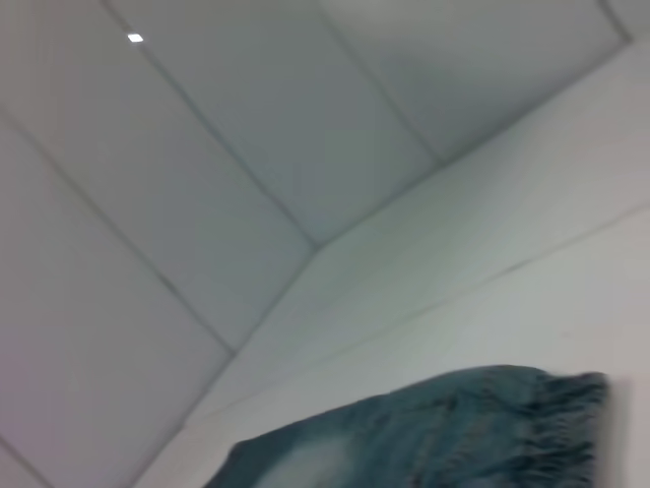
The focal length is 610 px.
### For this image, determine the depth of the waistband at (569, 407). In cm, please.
37 cm

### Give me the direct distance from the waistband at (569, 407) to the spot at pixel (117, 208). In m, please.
0.97 m

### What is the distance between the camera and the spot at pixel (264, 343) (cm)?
112 cm

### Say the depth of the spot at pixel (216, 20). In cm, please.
128 cm

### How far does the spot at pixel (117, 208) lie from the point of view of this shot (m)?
1.16 m

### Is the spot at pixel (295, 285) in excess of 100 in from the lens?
no

